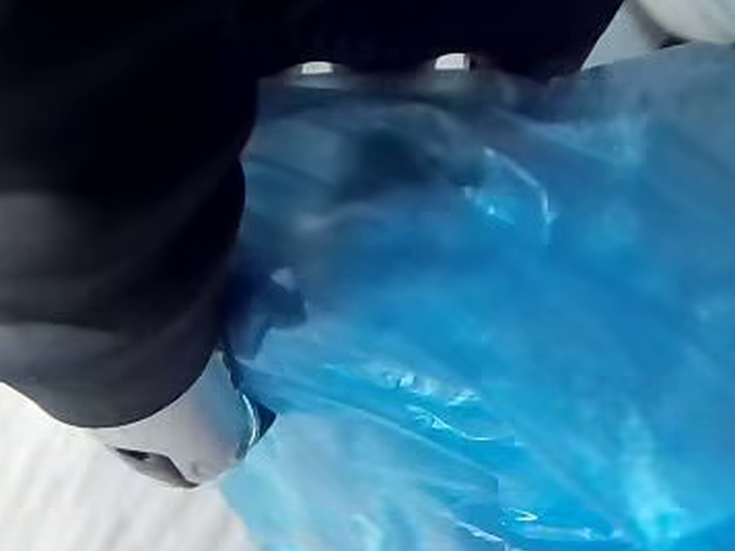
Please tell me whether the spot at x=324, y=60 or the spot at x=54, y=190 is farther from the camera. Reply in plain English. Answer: Farther: the spot at x=324, y=60
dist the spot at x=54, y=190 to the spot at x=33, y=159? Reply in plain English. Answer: approx 0.004 m
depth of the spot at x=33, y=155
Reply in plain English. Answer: 0.058 m.
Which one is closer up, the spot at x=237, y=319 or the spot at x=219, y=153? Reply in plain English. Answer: It's the spot at x=219, y=153.
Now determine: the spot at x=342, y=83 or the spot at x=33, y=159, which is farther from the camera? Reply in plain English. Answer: It would be the spot at x=342, y=83.
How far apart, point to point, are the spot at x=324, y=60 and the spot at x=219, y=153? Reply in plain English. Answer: Estimated: 0.036 m.
